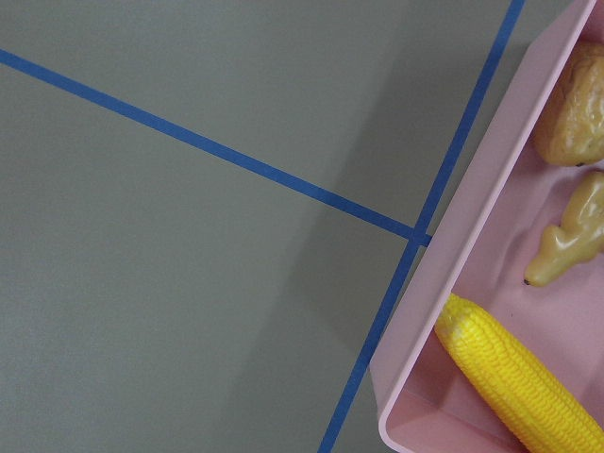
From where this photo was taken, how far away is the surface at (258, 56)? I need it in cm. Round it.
I'd say 35 cm.
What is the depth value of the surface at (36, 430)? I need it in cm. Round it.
Depth: 35 cm.
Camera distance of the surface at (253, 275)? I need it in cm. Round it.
35 cm or so.
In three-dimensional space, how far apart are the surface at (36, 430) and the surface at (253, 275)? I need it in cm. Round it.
It's about 21 cm.
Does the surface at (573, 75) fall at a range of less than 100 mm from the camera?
no
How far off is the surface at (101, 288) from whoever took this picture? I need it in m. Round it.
It's 0.35 m away.
